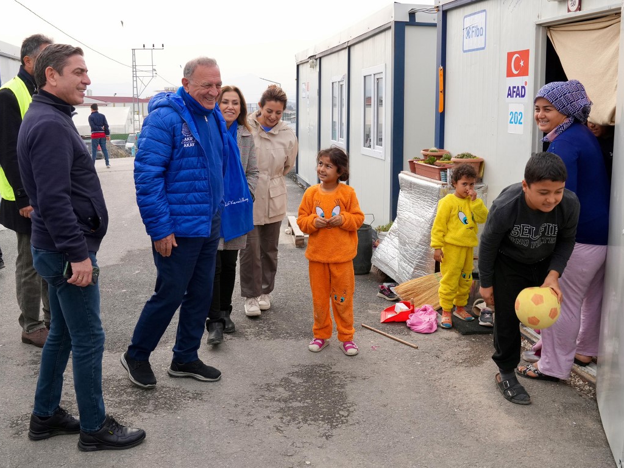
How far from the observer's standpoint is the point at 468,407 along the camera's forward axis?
14.3 feet

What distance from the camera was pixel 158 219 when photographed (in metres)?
4.19

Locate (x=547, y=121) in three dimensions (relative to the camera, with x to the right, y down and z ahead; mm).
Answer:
(1542, -736, 4464)

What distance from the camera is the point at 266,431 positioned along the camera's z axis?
4.04m

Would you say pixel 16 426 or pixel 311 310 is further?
pixel 311 310

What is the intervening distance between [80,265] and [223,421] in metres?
1.36

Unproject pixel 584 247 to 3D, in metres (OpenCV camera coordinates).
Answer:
(1.75, 0.09, 4.39)

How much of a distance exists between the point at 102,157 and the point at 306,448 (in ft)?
120

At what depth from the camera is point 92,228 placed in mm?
3643

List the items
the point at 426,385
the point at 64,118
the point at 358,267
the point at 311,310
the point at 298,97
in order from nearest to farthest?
the point at 64,118, the point at 426,385, the point at 311,310, the point at 358,267, the point at 298,97

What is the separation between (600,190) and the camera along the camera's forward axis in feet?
14.4

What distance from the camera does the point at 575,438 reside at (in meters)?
3.91

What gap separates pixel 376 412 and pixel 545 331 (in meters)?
1.31

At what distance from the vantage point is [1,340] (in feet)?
18.5

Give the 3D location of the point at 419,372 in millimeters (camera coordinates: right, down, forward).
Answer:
(785, 1012, 4976)

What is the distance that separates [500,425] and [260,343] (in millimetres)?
2173

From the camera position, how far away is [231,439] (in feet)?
12.9

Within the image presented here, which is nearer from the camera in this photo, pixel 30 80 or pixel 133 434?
pixel 133 434

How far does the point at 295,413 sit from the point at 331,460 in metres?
0.65

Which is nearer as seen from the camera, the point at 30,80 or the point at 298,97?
the point at 30,80

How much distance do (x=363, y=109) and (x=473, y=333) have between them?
5.64 metres

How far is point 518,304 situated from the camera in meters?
3.98

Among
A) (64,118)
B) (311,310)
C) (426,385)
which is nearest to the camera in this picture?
(64,118)
